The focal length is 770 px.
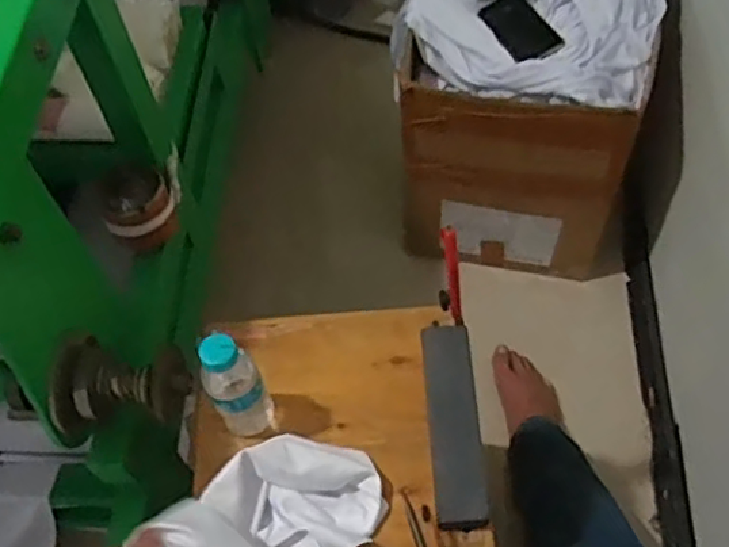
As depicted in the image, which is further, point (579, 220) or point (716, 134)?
point (579, 220)

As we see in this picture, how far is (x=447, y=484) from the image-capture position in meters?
0.712

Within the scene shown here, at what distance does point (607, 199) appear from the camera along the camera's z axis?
1314mm

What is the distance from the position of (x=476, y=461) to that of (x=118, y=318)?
416 mm

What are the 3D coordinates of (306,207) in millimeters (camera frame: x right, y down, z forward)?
(-157, -180, 2144)

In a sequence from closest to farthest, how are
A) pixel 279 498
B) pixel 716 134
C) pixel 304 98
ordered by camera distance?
pixel 279 498
pixel 716 134
pixel 304 98

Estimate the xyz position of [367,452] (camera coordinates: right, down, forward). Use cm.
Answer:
(0.3, 17.2, 73.3)

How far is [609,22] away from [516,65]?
16.2cm

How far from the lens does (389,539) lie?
70.4cm

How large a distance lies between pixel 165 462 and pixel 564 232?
30.36 inches

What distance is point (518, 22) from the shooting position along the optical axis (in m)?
1.240

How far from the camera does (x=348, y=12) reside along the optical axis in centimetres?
187.8

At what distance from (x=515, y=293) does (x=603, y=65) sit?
0.474m

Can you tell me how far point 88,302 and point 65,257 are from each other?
6.4 cm

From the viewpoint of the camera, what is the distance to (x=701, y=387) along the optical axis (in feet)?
3.820

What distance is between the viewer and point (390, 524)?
27.91 inches

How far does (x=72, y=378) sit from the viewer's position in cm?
76.0

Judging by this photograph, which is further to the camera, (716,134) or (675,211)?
(675,211)

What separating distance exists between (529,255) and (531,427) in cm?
39.7

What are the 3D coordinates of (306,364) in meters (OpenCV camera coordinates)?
(-0.060, 0.096, 0.804)

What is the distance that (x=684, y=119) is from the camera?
128.7 cm

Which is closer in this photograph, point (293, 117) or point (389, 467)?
point (389, 467)

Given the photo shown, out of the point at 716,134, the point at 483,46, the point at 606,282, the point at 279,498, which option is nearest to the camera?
the point at 279,498
